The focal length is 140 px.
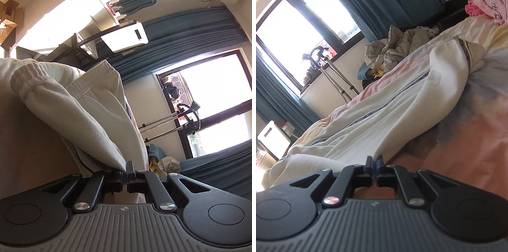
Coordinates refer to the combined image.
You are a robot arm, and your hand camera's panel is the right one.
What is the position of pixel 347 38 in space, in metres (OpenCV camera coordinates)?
(-0.421, -1.106, 1.559)

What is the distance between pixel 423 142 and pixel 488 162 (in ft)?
0.386

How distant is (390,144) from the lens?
177 millimetres

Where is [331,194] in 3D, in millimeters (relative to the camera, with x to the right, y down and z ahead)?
(-23, 32, 60)

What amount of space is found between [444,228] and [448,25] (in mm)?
1265

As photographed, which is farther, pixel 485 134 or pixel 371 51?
pixel 371 51

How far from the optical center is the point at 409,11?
1.292 meters

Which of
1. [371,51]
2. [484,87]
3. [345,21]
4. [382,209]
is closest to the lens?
[382,209]

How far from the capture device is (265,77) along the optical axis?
1.351 meters

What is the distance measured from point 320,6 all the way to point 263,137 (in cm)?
170.1

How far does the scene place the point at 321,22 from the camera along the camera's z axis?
53.53 inches

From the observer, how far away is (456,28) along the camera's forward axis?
0.529m

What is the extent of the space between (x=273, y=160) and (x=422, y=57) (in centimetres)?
152.3

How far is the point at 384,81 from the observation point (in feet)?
1.838

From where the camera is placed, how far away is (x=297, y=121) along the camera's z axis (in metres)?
1.746

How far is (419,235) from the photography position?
1.50 inches

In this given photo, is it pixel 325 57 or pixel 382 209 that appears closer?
pixel 382 209
